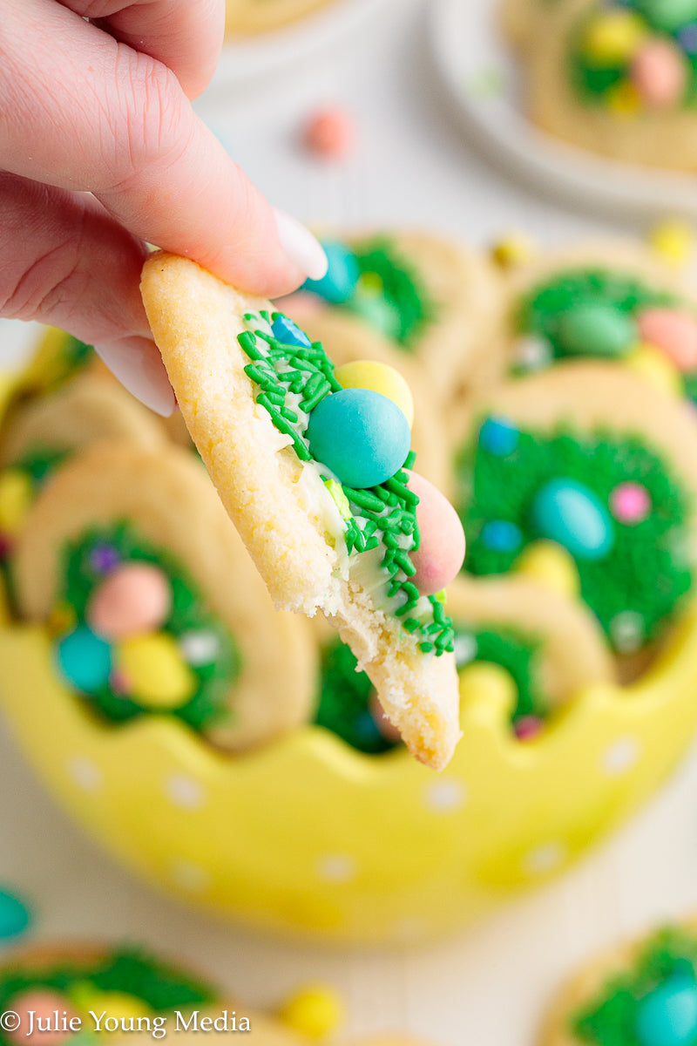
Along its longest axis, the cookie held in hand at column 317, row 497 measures 6.6 cm.
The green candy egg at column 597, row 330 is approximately 1.1 cm in width.
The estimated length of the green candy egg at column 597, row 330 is 1.8 cm.
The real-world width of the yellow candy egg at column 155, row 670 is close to 1.3 cm.
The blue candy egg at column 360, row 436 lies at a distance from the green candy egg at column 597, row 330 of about 17.9 cm.
